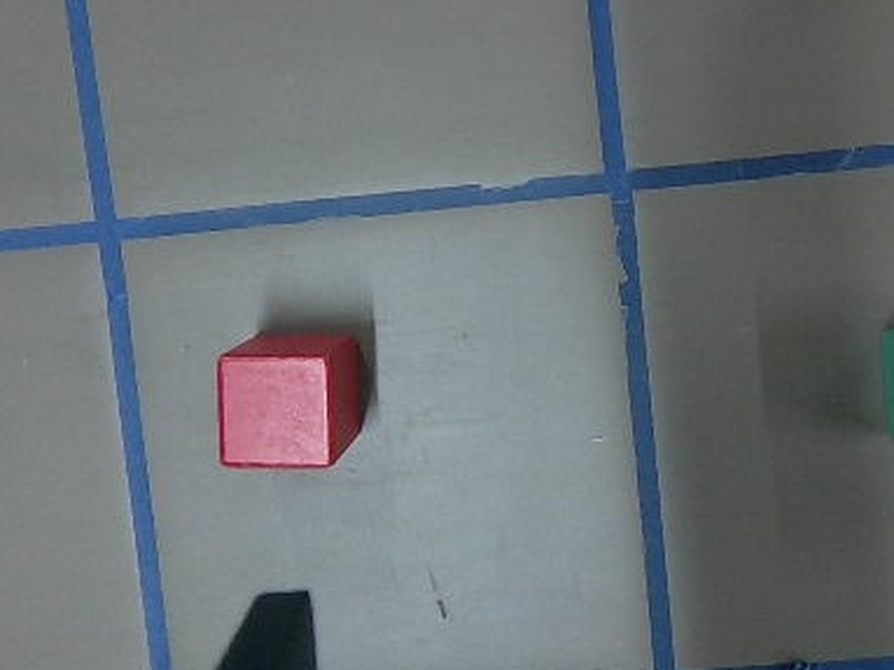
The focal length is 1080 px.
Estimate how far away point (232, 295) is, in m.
0.503
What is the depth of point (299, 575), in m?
0.513
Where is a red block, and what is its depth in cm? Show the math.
Pixel: (290, 386)
Edge pixels: (220, 401), (362, 401)
Apparent span = 362 - 220 = 142 px
True span ≈ 6.5 cm
Distance from the camera = focal length × true span / apparent span = 1080 × 6.5 / 142 = 49.4 cm
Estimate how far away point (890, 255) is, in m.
0.491
